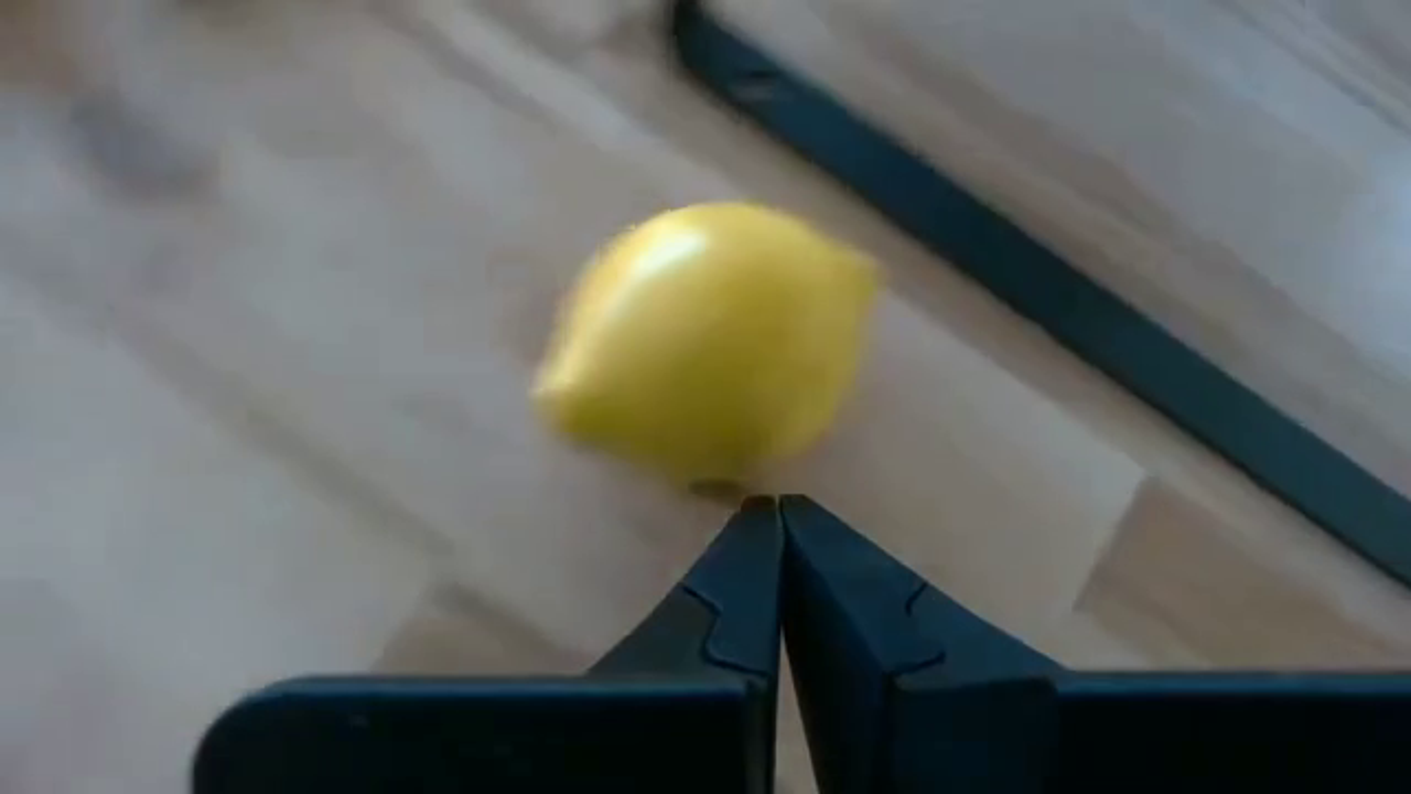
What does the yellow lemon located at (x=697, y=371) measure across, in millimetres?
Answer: ~45 mm.
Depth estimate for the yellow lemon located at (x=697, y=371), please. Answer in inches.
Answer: ~4.0 in.
